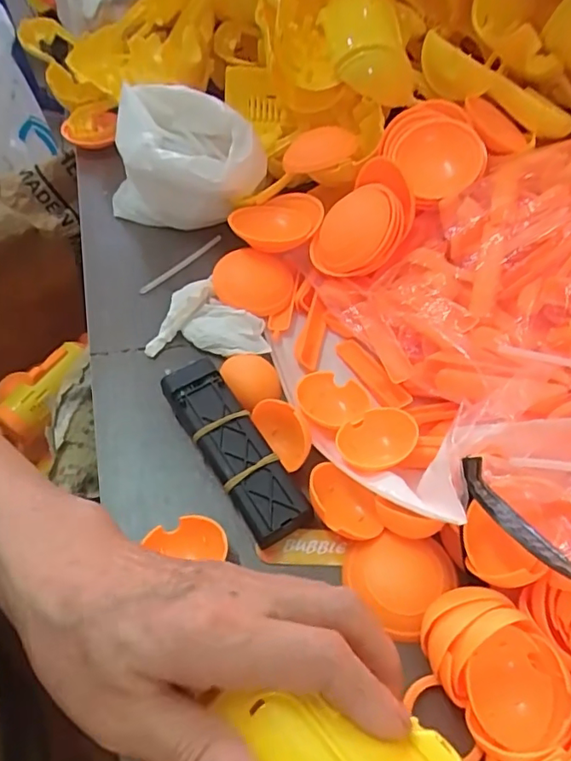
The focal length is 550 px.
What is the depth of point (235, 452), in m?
0.28
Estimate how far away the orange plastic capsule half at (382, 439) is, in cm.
28.9
